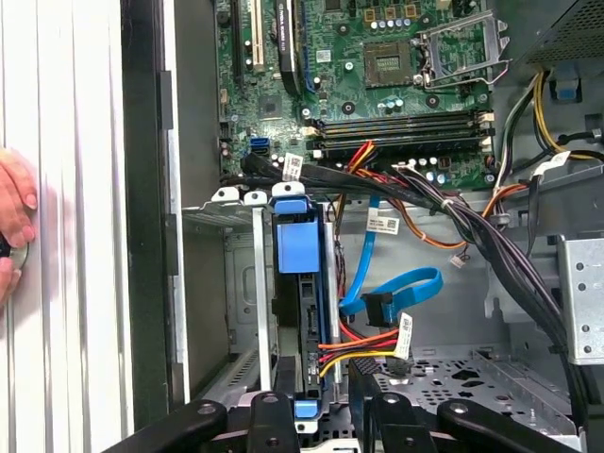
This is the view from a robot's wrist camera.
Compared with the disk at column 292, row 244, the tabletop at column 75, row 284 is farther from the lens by 0.18 meters.
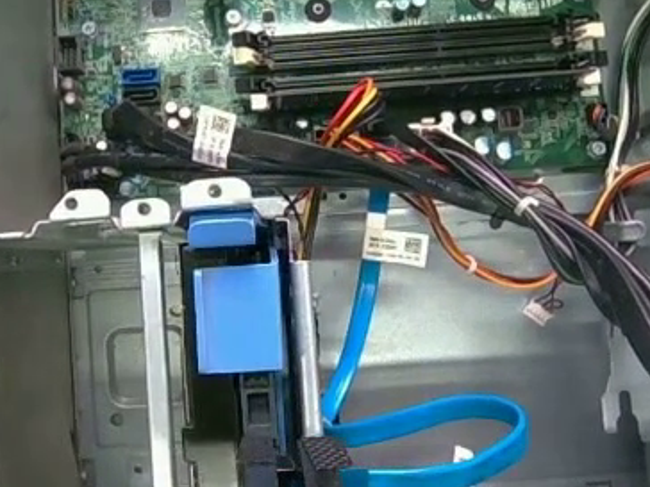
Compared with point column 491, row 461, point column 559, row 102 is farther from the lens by 0.15 meters.
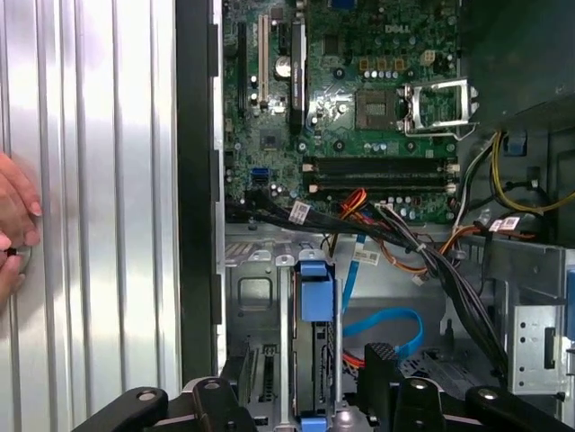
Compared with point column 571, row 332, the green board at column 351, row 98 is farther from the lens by 0.14 meters.
